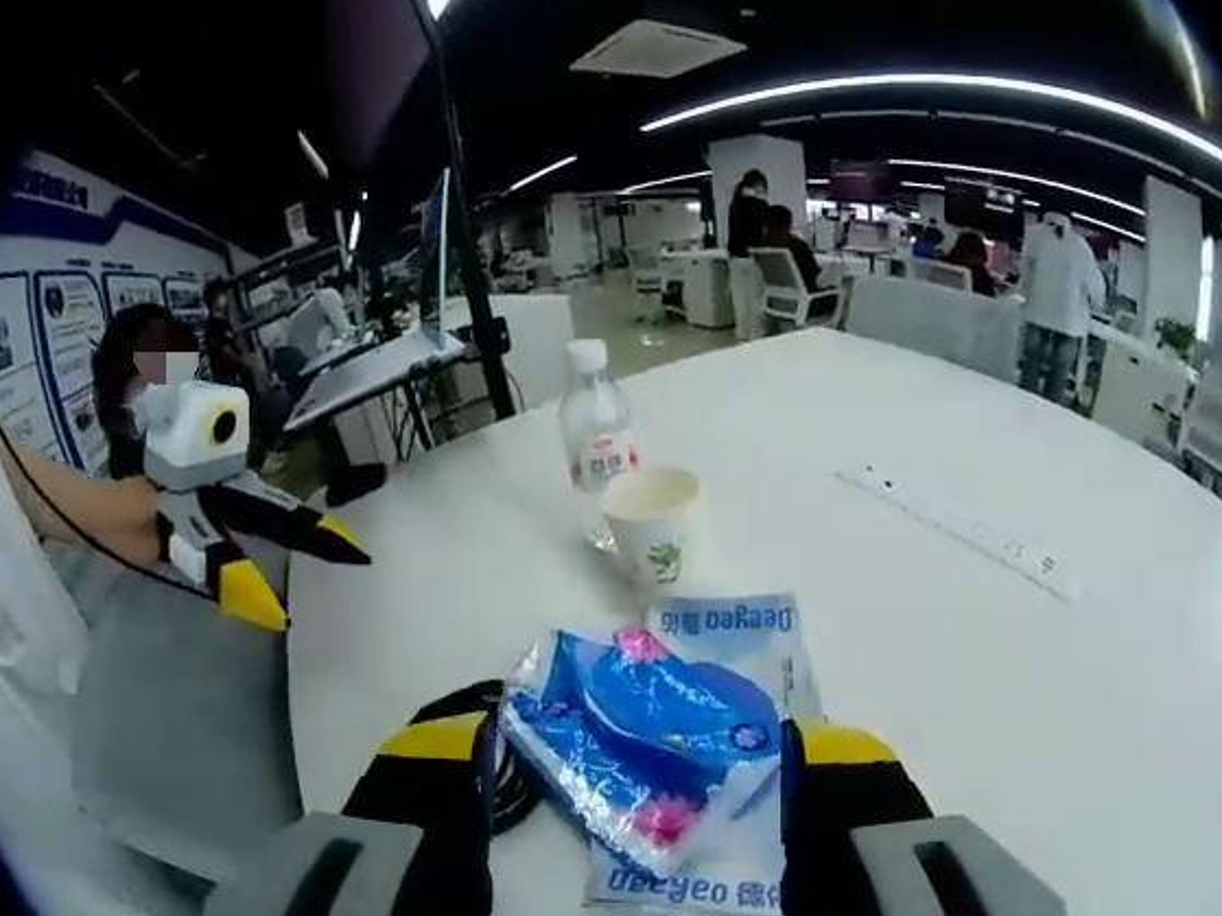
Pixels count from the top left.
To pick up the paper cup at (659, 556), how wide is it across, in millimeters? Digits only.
56

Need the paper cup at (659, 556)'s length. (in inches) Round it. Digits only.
4

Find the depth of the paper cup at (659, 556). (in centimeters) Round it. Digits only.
32

